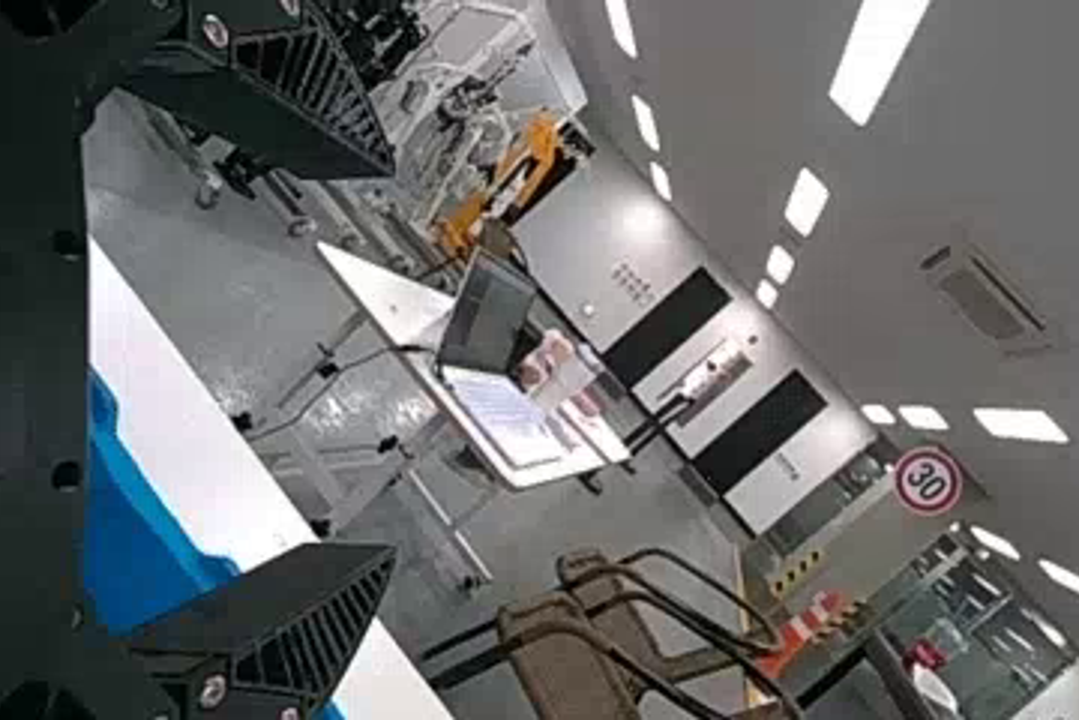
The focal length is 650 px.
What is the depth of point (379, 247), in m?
4.38
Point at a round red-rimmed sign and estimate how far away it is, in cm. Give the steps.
Position in the image: (930, 481)
Endpoints: (894, 481), (963, 481)
Apparent size = 963 - 894 = 69 px
True size: about 48.6 cm
Distance from the camera = focal length * true size / apparent size = 650 * 48.6 / 69 = 457.8 cm
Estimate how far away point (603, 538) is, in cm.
411.6
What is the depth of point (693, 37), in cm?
471.3
